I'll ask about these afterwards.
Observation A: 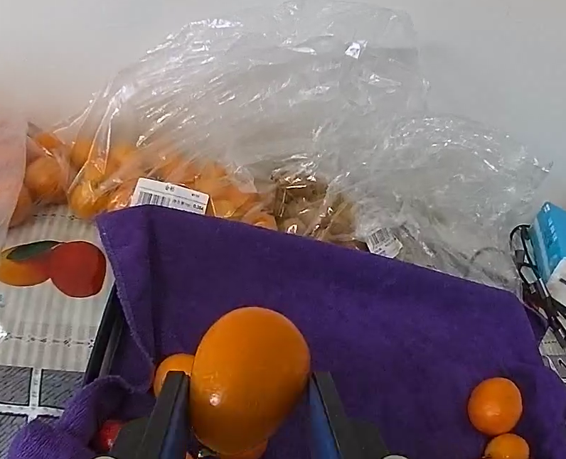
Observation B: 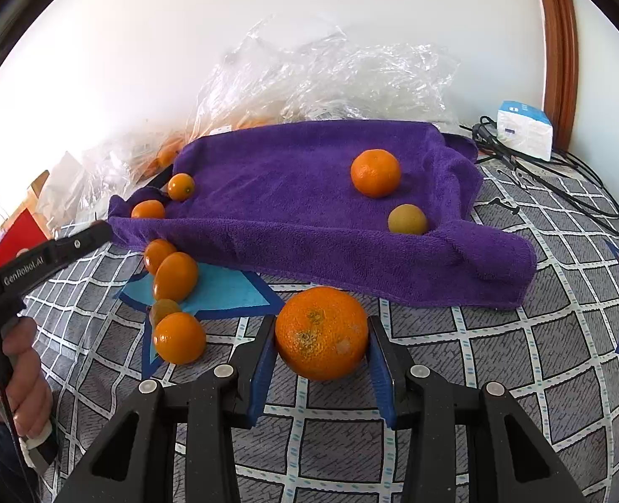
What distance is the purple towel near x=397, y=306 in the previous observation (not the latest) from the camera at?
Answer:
That's 33.7 centimeters.
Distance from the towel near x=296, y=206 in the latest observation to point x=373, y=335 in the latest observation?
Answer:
Somewhere around 15.0 centimeters.
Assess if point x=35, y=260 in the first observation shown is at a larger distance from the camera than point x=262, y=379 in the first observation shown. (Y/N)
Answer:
Y
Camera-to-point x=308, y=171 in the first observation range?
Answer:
Point x=308, y=171 in the first observation sits about 37.5 centimeters away.
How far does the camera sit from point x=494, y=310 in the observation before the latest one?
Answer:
The depth is 34.7 centimeters.
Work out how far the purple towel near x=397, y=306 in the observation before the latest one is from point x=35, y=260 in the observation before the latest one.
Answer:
Roughly 27.7 centimeters.
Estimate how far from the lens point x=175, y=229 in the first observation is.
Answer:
Looks like 29.2 centimeters.
